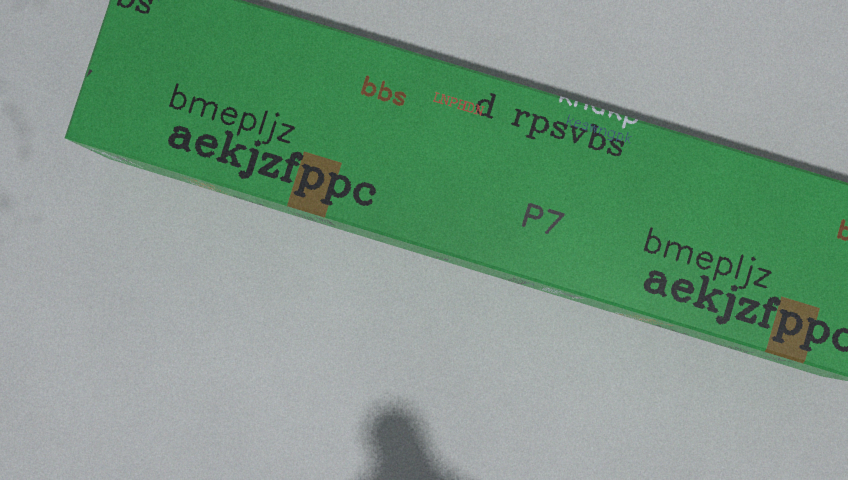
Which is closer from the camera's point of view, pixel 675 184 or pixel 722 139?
pixel 675 184

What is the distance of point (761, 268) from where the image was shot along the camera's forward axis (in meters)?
0.259

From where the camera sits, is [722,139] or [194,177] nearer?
[194,177]

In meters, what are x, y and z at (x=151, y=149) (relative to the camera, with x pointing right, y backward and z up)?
(-0.067, -0.261, 0.022)

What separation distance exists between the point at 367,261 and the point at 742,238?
0.334 feet

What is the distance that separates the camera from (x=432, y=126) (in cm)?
26.1

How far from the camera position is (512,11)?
303mm

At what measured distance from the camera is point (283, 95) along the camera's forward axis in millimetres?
261

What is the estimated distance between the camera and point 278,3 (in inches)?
11.92

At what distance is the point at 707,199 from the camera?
0.260m

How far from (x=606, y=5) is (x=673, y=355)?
0.101 metres

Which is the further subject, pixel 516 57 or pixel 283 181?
pixel 516 57

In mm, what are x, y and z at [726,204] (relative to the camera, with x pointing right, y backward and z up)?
(74, -260, 9)

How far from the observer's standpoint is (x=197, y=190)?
0.300 m

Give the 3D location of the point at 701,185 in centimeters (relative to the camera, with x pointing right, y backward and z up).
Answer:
(6.8, -26.0, 1.3)

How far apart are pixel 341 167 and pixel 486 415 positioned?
8.4cm

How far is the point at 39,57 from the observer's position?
11.89 inches

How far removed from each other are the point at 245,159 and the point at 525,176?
0.069 metres

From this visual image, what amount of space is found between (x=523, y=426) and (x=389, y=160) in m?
0.088

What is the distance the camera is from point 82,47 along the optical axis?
302 mm

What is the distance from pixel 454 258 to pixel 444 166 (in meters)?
0.023
